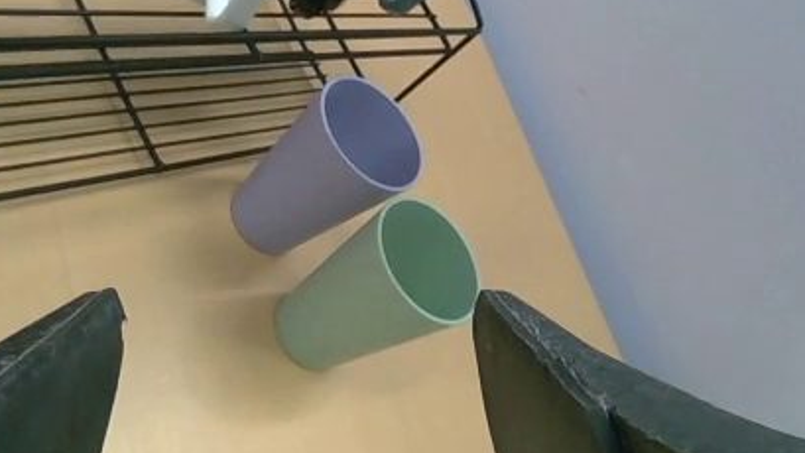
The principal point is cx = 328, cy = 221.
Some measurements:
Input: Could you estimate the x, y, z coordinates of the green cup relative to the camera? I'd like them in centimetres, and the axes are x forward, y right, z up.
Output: (47.1, 1.9, -5.3)
